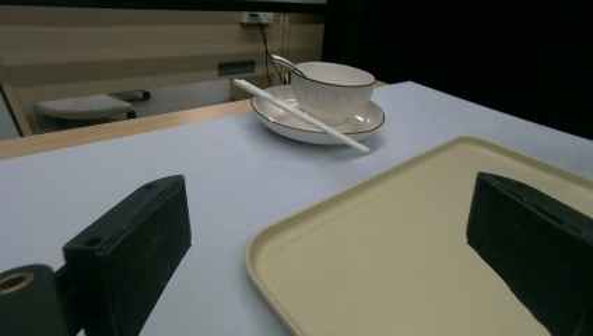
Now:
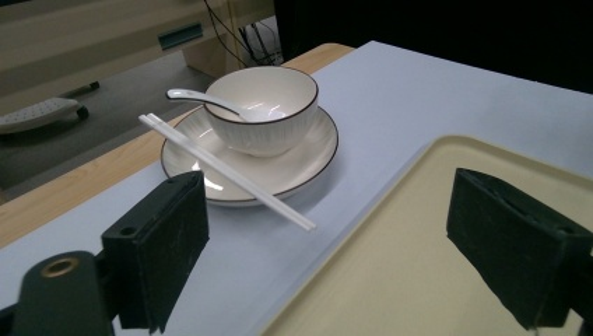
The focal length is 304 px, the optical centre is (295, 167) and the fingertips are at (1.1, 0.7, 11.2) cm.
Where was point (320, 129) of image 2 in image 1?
[369, 115]
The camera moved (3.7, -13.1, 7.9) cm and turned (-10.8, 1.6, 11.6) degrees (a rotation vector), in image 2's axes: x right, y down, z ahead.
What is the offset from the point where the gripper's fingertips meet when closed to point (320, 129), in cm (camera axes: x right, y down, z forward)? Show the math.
Same point in image 1: (369, 115)
Lens distortion: small
Corrected for the turn = (369, 115) rotated by (10.8, -1.6, -11.6) degrees = (346, 40)
Shift in y = 40 - 129 = -89 px
Pixels from centre = 40 - 167 = -127 px
Depth = (focal length * move down - pixels from centre * move ahead) / shift = (304 * (-13.1) - (-127) * 7.9) / (-89) = (-3982.4 - (-1003.3)) / (-89) = -2979.1 / (-89) = 33.5 cm
Right of the camera = (x - centre x) * depth / focal length = (320 - 295) * 33.5 / 304 = 2.8 cm
Down from the camera = (y - centre y) * depth / focal length = (129 - 167) * 33.5 / 304 = -4.2 cm
Offset = (right, down, depth) - fingertips = (2.8, -4.2, 33.5) - (1.1, 0.7, 11.2) = (1.7, -4.9, 22.3) cm
Between the fingers? no
